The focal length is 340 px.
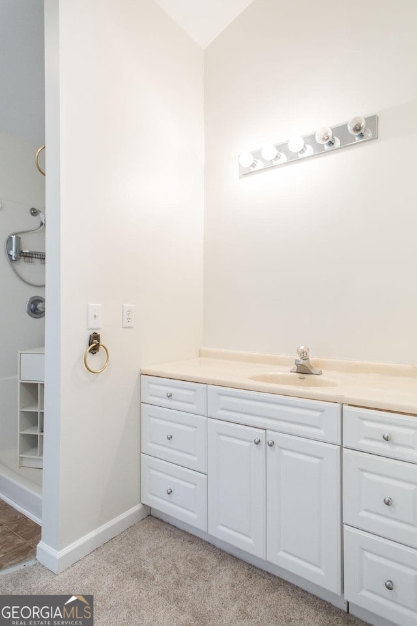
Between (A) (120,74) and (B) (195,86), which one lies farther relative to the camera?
(B) (195,86)

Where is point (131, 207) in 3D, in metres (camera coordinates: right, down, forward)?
(-0.39, -0.53, 1.70)

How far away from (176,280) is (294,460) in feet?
3.85

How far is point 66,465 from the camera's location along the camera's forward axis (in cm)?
140

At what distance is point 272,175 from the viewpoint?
1.92 m

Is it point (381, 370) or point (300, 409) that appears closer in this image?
point (300, 409)

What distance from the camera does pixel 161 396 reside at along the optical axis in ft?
5.47

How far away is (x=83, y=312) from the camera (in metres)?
1.47

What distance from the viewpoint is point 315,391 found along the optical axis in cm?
121

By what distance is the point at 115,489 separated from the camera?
63.6 inches

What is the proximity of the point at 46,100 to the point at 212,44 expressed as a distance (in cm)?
136

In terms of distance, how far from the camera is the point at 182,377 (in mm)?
1584

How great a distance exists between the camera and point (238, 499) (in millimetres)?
1392

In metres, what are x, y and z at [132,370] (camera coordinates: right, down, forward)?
(-0.39, 0.29, 1.71)

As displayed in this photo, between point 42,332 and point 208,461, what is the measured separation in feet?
6.13

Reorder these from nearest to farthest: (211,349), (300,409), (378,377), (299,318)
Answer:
1. (300,409)
2. (378,377)
3. (299,318)
4. (211,349)

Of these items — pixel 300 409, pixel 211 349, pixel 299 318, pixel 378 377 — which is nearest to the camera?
pixel 300 409

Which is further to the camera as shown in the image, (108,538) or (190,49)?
(190,49)

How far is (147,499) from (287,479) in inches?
32.8

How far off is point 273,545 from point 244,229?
5.20 ft

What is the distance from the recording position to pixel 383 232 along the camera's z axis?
1562mm

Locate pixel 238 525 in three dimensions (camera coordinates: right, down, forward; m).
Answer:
(0.13, 0.88, 1.39)

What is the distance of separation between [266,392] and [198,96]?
1.94 m
